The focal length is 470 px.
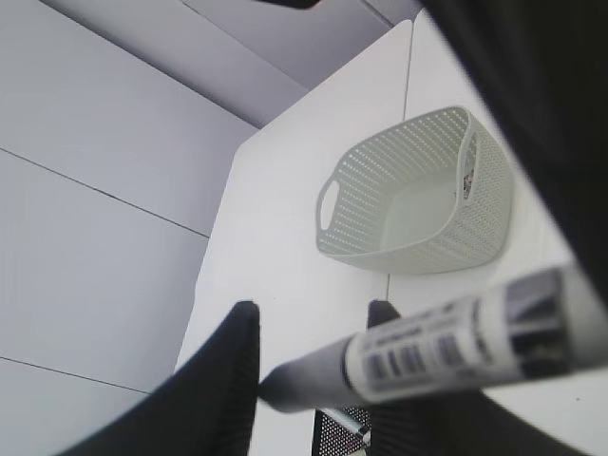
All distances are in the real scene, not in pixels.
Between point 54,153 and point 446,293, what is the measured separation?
2.698 ft

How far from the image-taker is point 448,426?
0.223 feet

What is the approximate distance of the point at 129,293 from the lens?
0.960 m

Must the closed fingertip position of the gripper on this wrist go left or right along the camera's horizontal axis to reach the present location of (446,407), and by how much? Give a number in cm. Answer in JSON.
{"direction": "right", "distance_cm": 2.0}

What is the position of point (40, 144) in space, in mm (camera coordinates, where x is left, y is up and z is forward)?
(523, 133, 935)

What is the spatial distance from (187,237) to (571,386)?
863mm

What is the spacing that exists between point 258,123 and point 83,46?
473 mm

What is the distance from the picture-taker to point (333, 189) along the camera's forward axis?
691 mm

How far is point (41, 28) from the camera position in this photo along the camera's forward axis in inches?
39.87

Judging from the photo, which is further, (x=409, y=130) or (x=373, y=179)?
(x=373, y=179)

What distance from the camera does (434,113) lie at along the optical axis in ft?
1.575

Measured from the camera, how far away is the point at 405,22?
0.780 m

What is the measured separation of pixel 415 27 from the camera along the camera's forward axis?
0.746 metres

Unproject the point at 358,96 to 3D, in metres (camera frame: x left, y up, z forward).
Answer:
(-0.094, 0.198, 0.803)

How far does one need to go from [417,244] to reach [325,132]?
464 mm

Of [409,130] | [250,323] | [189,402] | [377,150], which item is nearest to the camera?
[189,402]

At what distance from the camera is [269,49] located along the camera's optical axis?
1.152 meters

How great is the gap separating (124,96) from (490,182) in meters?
0.914

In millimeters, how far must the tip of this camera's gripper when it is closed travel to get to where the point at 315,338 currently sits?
519

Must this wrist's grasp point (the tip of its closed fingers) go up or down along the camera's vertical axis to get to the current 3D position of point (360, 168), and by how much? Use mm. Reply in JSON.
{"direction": "up", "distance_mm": 86}

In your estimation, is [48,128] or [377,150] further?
[48,128]

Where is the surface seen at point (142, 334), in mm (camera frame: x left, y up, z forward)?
(327, -249, 954)

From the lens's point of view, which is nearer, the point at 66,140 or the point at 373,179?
the point at 373,179

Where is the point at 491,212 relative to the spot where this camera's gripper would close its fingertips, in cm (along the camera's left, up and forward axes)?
(-16.7, 3.1, 30.3)

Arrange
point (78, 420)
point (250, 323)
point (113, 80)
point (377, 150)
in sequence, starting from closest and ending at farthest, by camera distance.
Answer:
1. point (250, 323)
2. point (377, 150)
3. point (78, 420)
4. point (113, 80)

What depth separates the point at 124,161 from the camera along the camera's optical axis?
1038 mm

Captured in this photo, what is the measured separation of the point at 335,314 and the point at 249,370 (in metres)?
0.519
